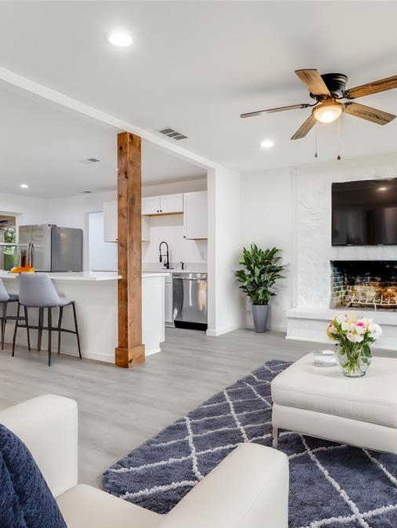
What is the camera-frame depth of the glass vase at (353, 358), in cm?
233.0
